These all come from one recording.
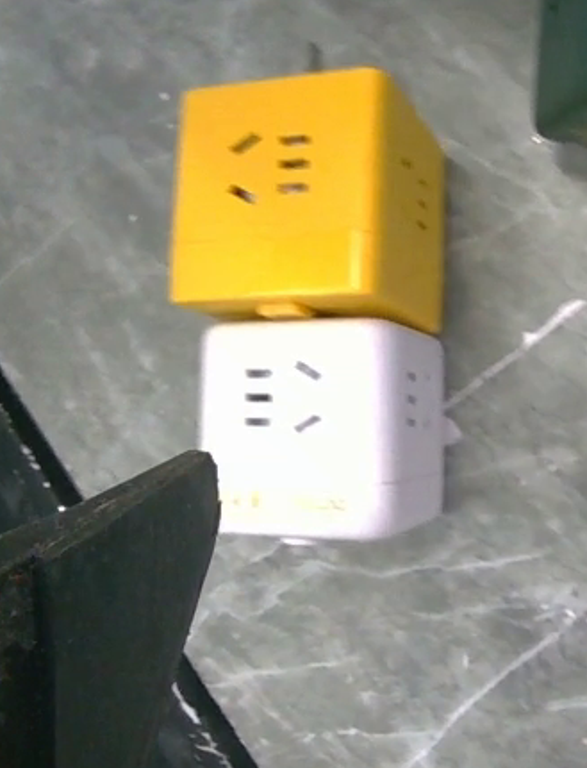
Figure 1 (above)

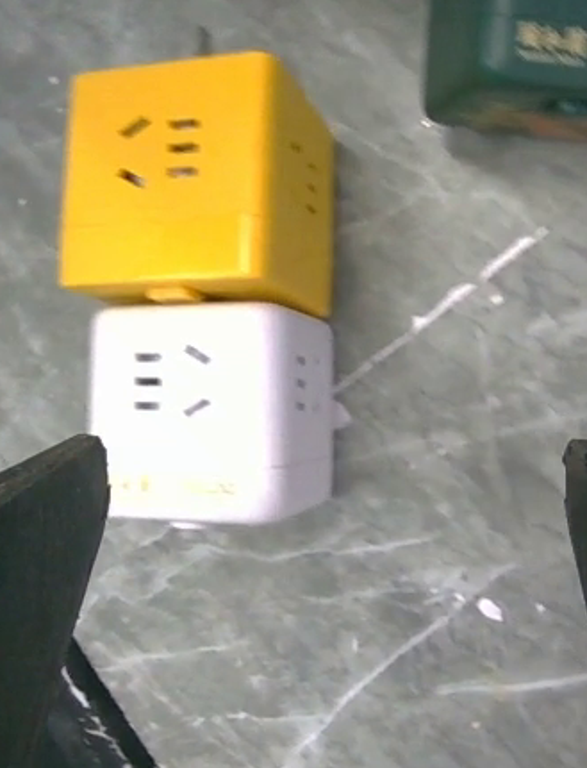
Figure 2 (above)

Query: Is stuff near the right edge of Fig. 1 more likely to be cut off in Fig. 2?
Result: no
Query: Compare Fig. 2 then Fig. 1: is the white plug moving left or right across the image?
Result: right
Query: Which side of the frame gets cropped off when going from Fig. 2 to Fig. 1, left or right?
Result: right
